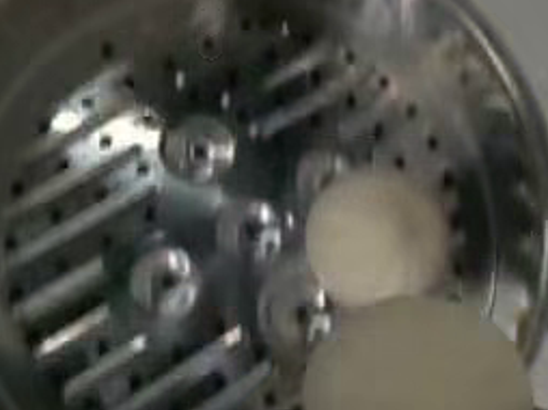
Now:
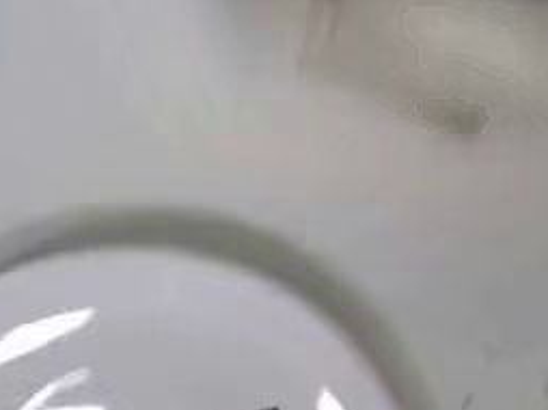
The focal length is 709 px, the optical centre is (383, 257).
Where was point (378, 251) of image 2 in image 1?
out of view
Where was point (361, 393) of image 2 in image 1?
out of view
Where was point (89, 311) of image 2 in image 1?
out of view
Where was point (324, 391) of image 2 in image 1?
out of view
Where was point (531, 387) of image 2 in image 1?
out of view
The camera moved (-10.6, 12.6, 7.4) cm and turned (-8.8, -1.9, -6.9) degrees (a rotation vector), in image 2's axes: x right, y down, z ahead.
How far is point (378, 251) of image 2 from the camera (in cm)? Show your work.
Match in image 1: out of view, so can't triangulate
Depth by eye ≈ 43.7 cm
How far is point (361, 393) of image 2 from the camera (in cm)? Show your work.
Match in image 1: out of view, so can't triangulate
Depth by eye ≈ 41.9 cm
